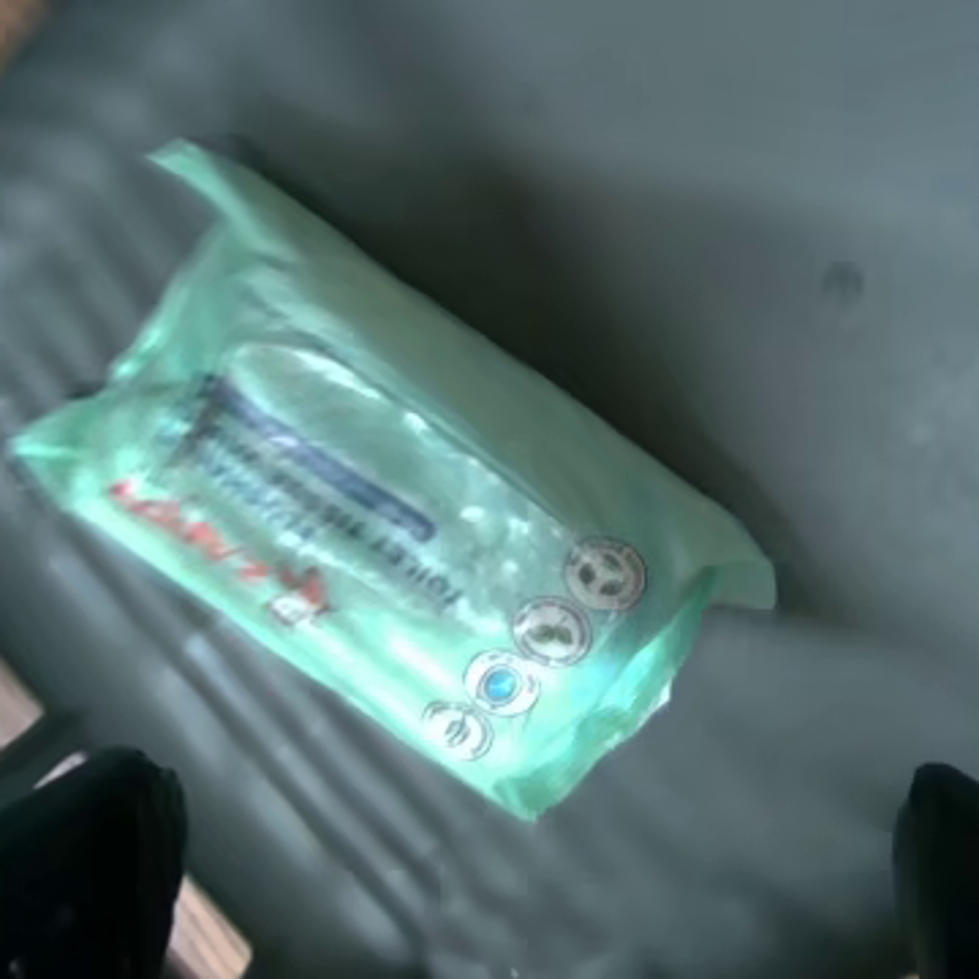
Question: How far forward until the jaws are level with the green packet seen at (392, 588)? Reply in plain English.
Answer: Projected onto the approach axis, the distance from the fingertips to the green packet comes to 6.4 cm.

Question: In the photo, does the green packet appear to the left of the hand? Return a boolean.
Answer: True

